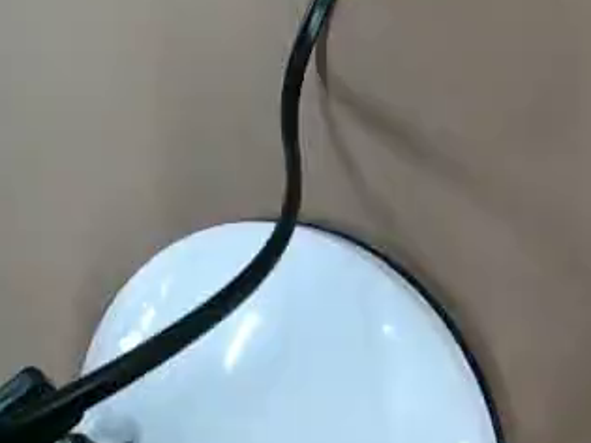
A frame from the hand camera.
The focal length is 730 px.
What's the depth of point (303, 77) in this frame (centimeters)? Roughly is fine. 21 cm
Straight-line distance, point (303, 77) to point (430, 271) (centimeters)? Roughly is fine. 7 cm
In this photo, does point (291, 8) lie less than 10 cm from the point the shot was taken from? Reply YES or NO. NO
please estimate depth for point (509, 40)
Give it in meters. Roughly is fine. 0.17 m
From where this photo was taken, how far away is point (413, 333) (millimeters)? 171 mm
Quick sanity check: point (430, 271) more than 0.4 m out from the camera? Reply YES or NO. NO
